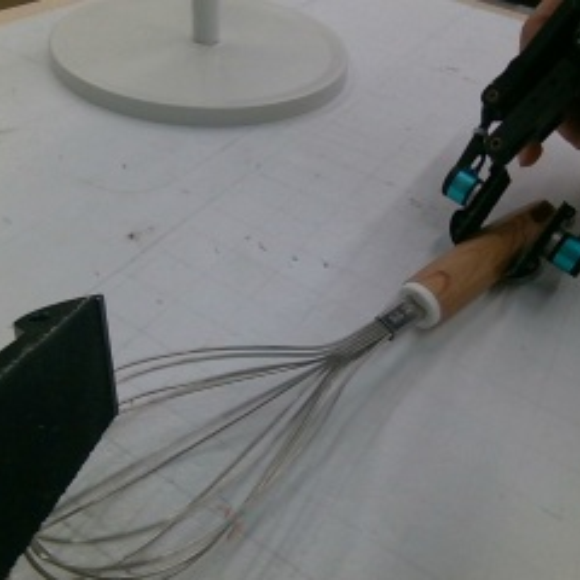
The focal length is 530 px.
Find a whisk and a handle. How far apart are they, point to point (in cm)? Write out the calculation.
Whisk: pixel (155, 511), depth ≈ 15.4 cm
Handle: pixel (467, 271), depth ≈ 21.8 cm
Difference across the image ≈ 13.3 cm
Depth difference = 21.8 - 15.4 = 6.4 cm
Straight-line distance = √(difference across the image² + depth difference²) = √(13.3² + 6.4²) = 14.8 cm
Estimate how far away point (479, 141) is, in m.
0.242
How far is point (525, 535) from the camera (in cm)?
16.2
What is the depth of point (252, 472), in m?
0.166
